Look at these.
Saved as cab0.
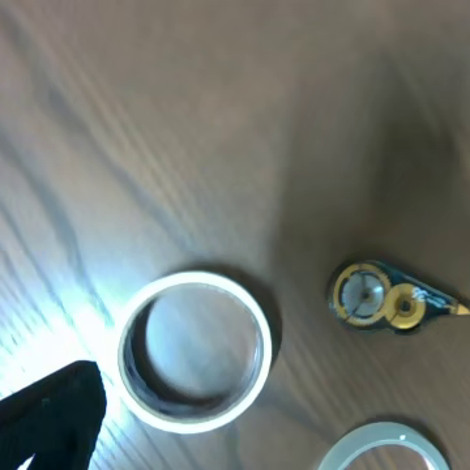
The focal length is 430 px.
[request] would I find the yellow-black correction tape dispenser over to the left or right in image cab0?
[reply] right
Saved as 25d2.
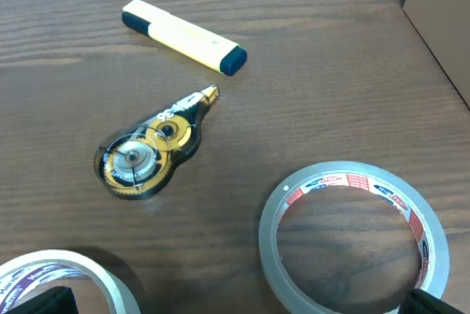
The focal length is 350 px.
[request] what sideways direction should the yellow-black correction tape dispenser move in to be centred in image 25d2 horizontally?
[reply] right
